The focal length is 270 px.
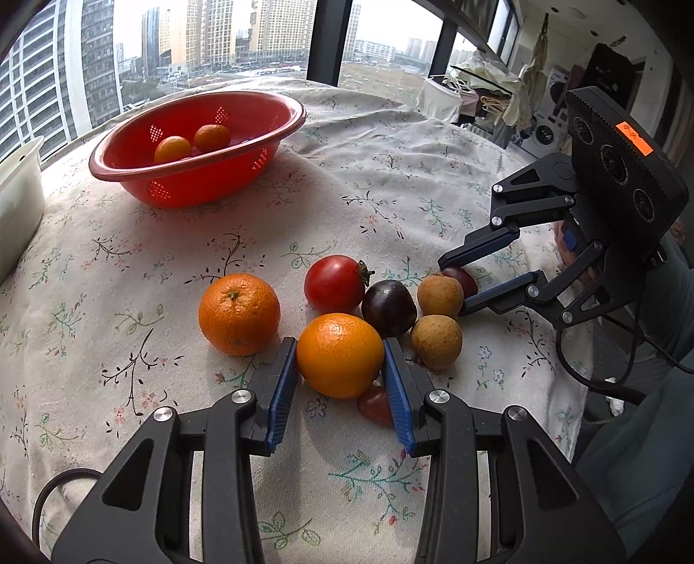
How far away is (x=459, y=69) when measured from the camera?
43.73 inches

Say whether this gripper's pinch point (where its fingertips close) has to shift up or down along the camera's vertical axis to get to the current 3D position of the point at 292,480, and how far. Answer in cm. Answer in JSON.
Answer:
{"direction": "down", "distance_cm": 6.2}

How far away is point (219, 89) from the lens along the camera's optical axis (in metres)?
0.48

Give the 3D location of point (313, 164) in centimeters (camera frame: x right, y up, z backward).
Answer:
(-2.7, 11.9, -25.9)

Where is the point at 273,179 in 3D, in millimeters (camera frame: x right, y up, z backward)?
(-64, 96, -242)

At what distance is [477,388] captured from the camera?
14.4cm

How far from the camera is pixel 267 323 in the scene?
12.8 cm

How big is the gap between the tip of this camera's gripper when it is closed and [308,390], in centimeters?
2.9

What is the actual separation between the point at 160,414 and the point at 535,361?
0.719ft

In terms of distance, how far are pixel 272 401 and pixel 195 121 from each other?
1.118ft

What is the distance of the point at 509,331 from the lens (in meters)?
0.17

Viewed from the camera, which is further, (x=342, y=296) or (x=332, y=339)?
(x=342, y=296)

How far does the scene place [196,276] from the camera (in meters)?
0.16

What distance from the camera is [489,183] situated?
32.8 centimetres

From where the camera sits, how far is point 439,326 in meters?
0.14

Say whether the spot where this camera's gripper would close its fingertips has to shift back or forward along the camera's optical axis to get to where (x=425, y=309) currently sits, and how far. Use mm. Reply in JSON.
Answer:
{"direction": "forward", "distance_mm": 33}

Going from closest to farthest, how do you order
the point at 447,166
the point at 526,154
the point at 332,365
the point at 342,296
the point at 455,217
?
the point at 332,365, the point at 342,296, the point at 455,217, the point at 447,166, the point at 526,154

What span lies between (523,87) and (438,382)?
73.88 inches

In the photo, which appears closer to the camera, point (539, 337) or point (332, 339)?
point (332, 339)

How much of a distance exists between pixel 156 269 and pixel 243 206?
9.1 cm

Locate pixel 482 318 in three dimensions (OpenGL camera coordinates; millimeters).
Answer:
(105, -29, -177)

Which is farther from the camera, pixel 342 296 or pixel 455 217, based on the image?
pixel 455 217

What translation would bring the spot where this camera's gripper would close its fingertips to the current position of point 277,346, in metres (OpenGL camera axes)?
(-0.035, -0.003, -0.016)

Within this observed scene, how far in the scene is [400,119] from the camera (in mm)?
429

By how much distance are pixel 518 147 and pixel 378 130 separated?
15.266ft

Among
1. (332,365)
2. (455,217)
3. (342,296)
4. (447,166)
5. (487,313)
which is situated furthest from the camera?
(447,166)

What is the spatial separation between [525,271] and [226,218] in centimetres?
28.0
